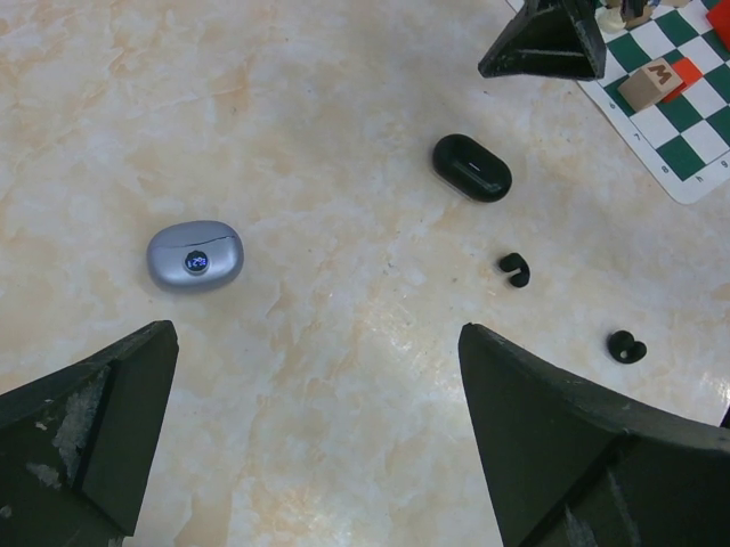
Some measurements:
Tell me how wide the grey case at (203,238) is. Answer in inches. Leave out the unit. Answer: 2.4
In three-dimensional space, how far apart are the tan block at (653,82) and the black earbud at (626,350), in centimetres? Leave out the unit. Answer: 24.0
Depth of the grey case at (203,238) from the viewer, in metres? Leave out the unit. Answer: 0.325
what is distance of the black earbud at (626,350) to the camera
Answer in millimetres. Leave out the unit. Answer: 369
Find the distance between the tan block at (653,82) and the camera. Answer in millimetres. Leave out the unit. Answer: 426
